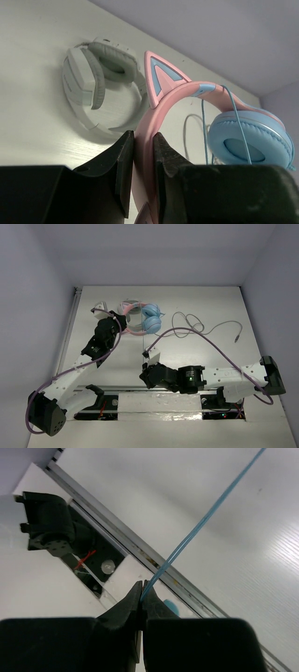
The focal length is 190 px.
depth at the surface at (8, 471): 45.9 centimetres.
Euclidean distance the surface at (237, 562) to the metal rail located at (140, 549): 17.5 centimetres.
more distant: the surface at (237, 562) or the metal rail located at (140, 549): The metal rail located at (140, 549).
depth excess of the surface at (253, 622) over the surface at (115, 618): 20.8 centimetres.
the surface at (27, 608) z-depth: 44.9 centimetres.
